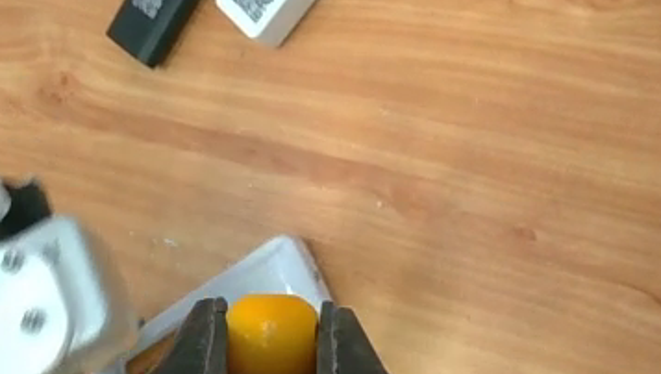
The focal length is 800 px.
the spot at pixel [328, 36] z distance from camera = 37.1 centimetres
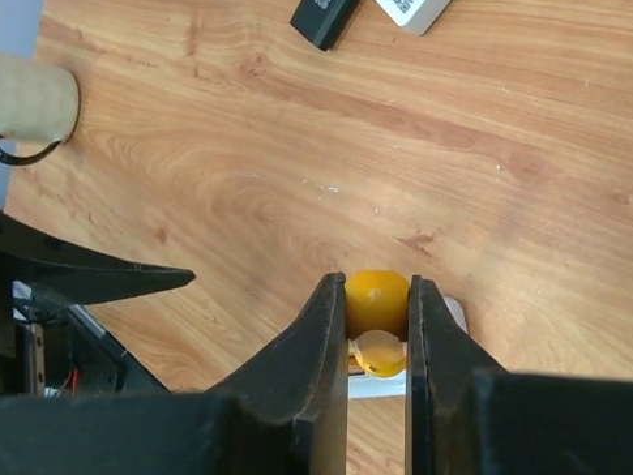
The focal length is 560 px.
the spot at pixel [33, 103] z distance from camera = 57.4 centimetres
